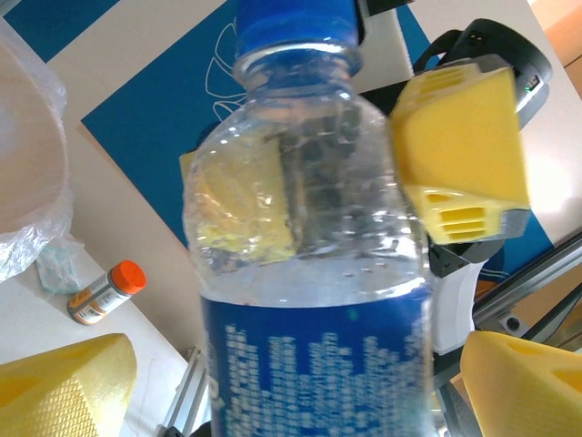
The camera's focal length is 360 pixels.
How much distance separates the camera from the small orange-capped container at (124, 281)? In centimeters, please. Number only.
52.8
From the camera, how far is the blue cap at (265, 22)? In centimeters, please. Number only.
7.8
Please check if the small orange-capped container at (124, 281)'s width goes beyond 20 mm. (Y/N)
Y
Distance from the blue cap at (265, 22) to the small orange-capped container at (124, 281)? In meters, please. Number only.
0.529
